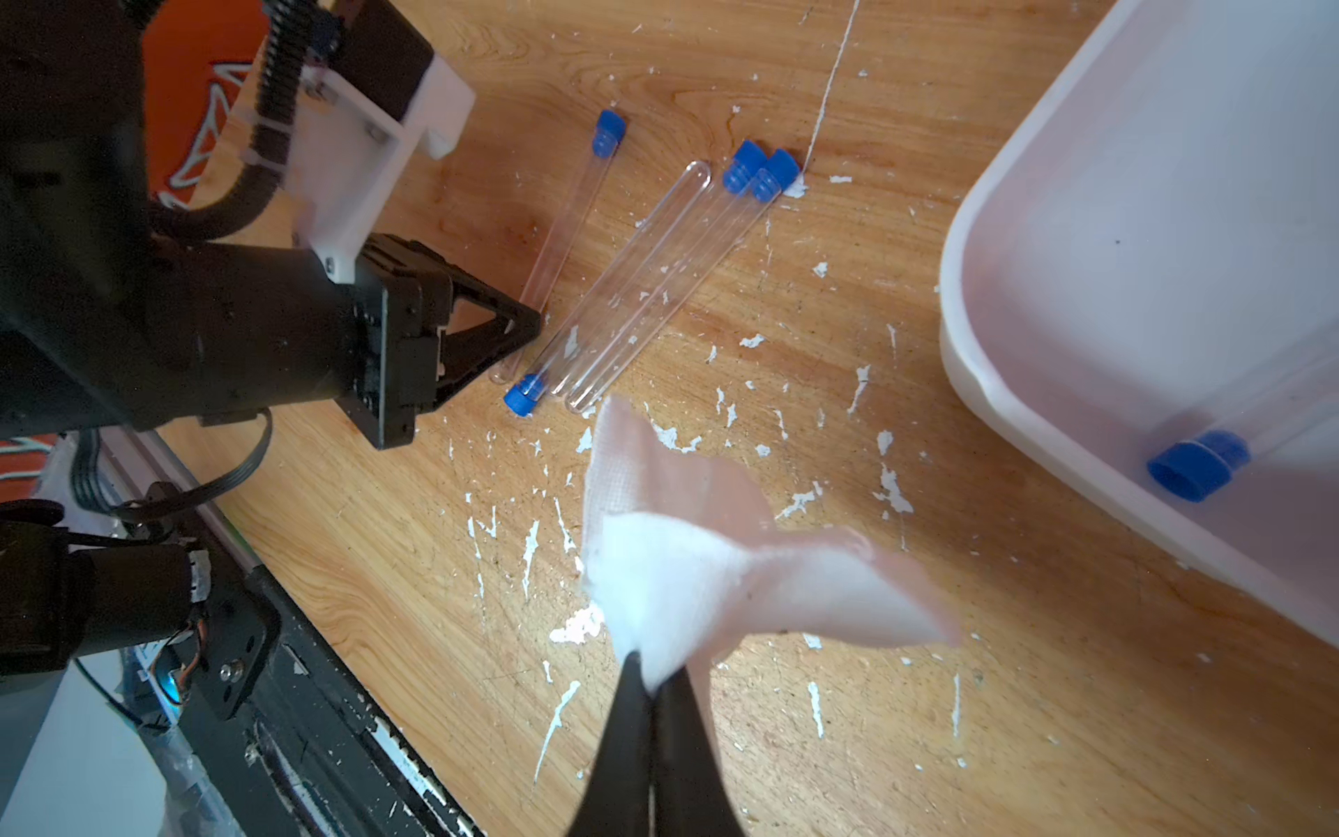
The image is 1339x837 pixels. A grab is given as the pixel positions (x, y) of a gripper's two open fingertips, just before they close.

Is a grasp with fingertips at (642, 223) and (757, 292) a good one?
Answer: No

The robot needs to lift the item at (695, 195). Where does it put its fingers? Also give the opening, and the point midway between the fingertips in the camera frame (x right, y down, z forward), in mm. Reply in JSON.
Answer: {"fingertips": [[680, 155], [807, 208]], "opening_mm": 79, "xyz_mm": [44, -110, 243]}

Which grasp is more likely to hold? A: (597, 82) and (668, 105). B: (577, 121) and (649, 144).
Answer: B

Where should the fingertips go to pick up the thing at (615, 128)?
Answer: [[591, 123], [630, 147]]

